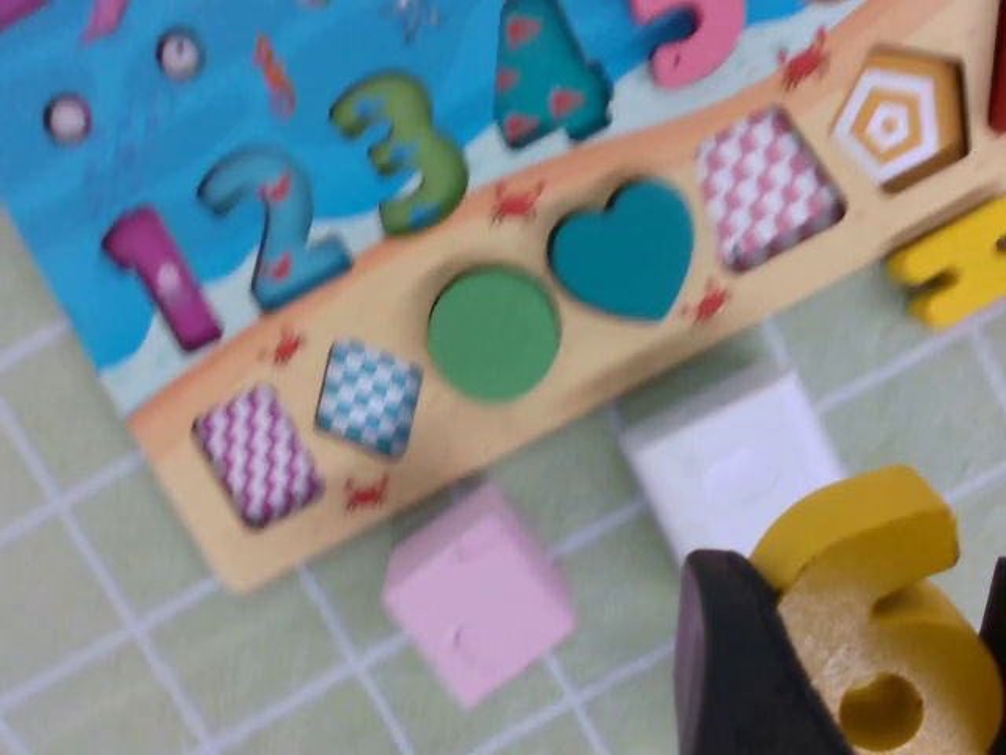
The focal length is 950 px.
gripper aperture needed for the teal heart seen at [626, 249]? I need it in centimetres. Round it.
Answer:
Around 4 cm across.
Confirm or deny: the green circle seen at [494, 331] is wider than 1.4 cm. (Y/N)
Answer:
Y
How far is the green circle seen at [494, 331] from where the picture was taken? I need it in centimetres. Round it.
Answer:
Estimated at 25 cm.
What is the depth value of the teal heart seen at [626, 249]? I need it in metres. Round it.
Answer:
Its depth is about 0.25 m.
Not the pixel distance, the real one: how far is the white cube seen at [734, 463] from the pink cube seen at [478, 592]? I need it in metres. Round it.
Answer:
I get 0.07 m.
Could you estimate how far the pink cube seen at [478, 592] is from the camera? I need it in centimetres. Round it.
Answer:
About 23 cm from the camera.
